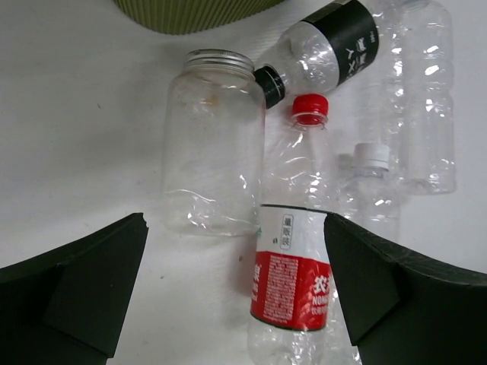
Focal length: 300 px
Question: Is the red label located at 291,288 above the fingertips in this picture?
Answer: No.

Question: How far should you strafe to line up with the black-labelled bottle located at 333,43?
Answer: 0.073 meters right.

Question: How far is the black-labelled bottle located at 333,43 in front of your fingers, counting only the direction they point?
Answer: About 0.142 meters.

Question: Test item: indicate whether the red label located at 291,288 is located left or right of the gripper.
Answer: Right.

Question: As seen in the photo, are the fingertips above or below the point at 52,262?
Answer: Above.

